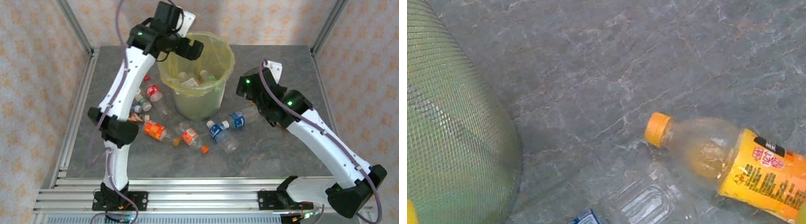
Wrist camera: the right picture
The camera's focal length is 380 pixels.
> What lateral offset do the fingertips have to make up to be aligned with the orange-capped juice bottle @ [766, 171]? Answer in a sentence.
In the left-right direction, the orange-capped juice bottle @ [766, 171] is displaced from the claw by 13.0 cm right.
> What advance is still needed to bring the fingertips level with the orange-capped juice bottle @ [766, 171]? Answer in a sentence.
The forward offset of the orange-capped juice bottle @ [766, 171] from the gripper's fingertips along the approach axis is 17.2 cm.
